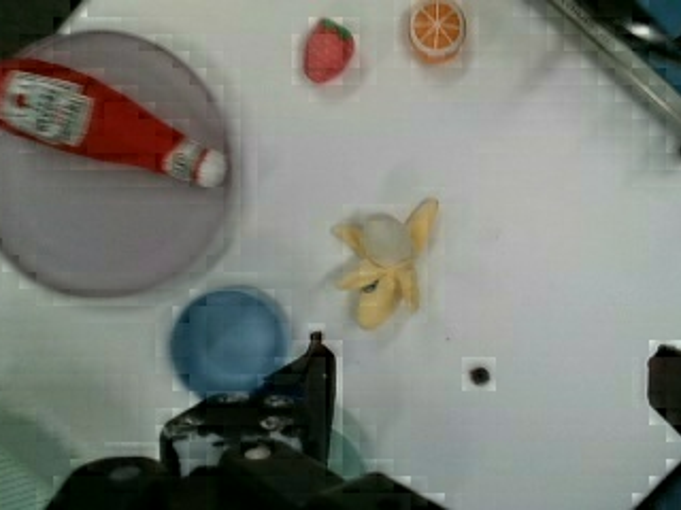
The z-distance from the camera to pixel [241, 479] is 9.9 centimeters.
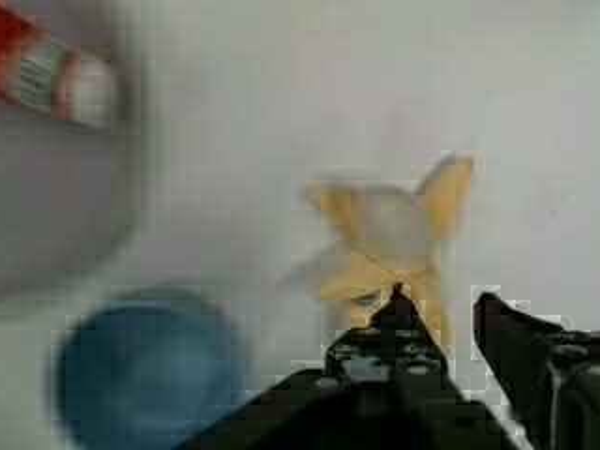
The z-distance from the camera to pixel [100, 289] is 34.8 centimeters.
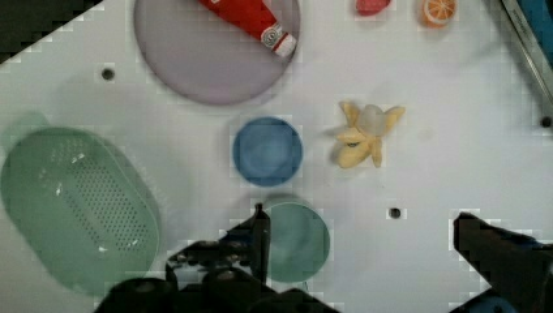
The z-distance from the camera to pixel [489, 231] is 14.5 centimeters.
